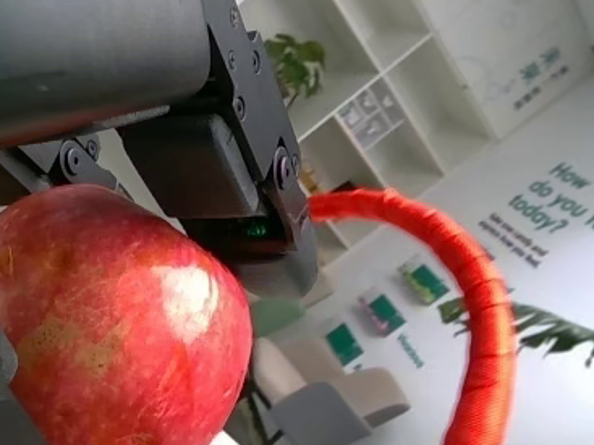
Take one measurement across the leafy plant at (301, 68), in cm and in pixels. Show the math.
Physical span: about 37.7 cm
Edge pixels: (289, 34), (311, 95)
Span in pixels = sqrt((311 - 289)^2 + (95 - 34)^2) = 65 px
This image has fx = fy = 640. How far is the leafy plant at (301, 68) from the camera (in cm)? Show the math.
Distance = focal length * physical span / span in pixels = 640 * 37.7 / 65 = 371.2 cm
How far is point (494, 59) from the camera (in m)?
3.49
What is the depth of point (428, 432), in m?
2.81
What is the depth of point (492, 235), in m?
3.27
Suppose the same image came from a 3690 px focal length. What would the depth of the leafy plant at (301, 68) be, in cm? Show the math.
Distance = focal length * physical span / span in pixels = 3690 * 37.7 / 65 = 2140.2 cm
